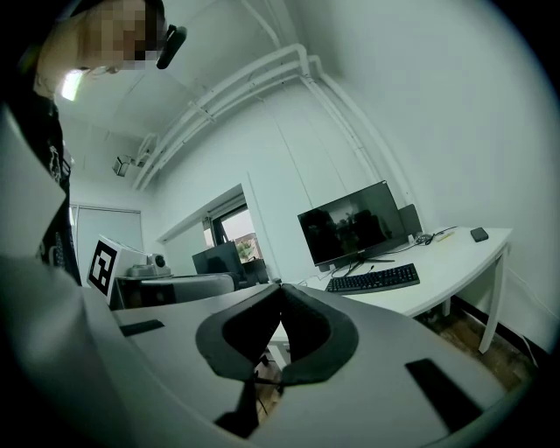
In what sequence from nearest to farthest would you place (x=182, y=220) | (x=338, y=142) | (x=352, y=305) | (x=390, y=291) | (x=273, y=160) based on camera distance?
(x=352, y=305)
(x=390, y=291)
(x=338, y=142)
(x=273, y=160)
(x=182, y=220)

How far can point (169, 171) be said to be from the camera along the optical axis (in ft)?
6.649

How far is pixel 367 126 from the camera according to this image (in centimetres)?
88.6

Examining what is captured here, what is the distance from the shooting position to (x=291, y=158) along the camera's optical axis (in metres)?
1.185

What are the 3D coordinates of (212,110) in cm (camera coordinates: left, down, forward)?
(87.3, -140.4, 131.3)

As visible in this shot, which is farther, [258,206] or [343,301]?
[258,206]

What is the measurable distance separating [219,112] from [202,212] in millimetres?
1361

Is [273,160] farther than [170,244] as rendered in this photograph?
No

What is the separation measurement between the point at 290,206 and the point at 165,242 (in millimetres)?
2703

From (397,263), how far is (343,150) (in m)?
0.974

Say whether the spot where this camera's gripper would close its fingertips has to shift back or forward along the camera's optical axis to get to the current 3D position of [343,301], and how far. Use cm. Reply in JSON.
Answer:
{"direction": "back", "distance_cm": 3.9}

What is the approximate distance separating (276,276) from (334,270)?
52.5 cm

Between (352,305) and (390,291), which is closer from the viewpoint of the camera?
(352,305)

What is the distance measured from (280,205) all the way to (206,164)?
1.261 meters

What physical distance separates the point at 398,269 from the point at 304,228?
585mm

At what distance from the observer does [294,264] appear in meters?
1.108

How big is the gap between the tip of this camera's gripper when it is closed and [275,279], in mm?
988

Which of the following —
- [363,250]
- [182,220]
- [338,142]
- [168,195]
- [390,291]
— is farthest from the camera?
[168,195]

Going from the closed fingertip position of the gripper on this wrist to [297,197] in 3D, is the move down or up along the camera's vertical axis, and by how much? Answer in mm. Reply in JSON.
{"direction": "up", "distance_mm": 248}

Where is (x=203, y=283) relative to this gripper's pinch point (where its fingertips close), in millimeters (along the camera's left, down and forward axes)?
(63, 5, -2)

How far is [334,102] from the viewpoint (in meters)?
1.043

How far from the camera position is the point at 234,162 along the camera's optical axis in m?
1.416

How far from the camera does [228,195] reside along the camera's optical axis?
1516 mm

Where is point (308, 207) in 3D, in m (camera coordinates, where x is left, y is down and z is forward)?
(-0.241, -0.100, 1.106)

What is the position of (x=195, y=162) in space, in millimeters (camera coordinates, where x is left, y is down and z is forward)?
(1264, -858, 1702)

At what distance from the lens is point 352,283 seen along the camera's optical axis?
1.848 feet

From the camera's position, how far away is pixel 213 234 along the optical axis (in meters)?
1.734
